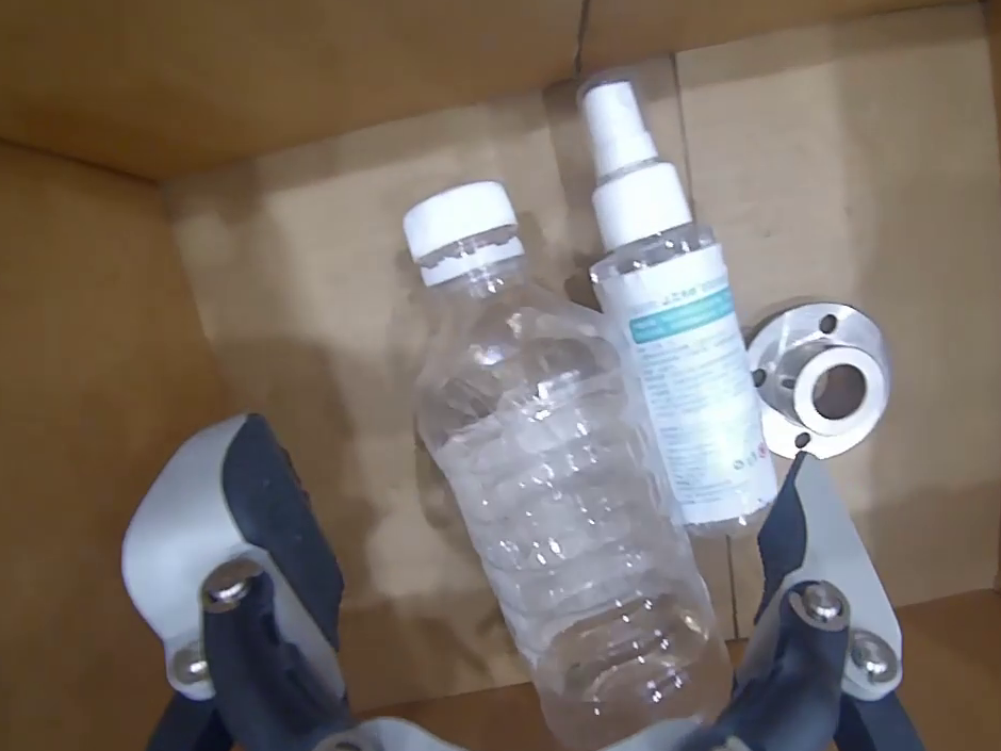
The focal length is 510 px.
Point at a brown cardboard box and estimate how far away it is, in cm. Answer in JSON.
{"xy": [192, 22], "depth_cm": 9.2}
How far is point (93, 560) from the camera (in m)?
0.131
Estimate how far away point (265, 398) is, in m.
0.186
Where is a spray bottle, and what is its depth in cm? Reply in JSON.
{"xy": [683, 345], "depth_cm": 14.8}
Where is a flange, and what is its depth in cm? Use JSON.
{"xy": [815, 381], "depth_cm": 16.6}
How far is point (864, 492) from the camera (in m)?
0.180
